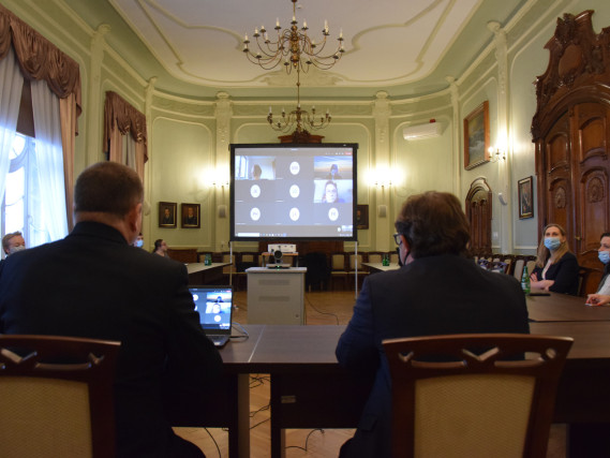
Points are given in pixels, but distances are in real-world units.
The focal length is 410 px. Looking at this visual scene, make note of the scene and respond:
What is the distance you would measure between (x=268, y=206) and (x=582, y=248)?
12.6 ft

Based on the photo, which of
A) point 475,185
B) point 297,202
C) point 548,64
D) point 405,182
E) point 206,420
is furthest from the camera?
point 405,182

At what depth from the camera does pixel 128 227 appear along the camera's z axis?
3.99 ft

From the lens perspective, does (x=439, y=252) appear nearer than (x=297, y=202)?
Yes

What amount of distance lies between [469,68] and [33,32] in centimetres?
746

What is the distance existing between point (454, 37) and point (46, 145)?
272 inches

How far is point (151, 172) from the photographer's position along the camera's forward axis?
9.30m

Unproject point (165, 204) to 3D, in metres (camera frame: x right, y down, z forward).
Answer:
(-3.22, -0.57, 9.53)

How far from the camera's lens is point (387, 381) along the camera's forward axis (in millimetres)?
1128

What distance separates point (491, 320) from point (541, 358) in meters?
0.15

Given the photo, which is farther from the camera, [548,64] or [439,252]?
[548,64]

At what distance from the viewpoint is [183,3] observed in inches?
252

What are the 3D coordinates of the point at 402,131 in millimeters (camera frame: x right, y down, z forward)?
(2407, -2411, 10272)

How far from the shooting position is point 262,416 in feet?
8.72

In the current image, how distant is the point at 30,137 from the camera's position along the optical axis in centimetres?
544

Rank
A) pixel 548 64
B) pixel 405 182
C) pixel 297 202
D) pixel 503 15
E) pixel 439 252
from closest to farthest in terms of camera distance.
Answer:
pixel 439 252 < pixel 297 202 < pixel 548 64 < pixel 503 15 < pixel 405 182

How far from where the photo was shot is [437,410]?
101 cm

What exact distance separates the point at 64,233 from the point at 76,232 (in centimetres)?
554

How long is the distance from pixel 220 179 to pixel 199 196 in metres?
0.66

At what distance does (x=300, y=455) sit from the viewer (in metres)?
2.22

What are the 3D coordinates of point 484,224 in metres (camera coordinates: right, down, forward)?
(3.43, -0.08, 7.99)

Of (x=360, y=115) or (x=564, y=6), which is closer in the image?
(x=564, y=6)

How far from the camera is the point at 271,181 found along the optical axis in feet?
15.7
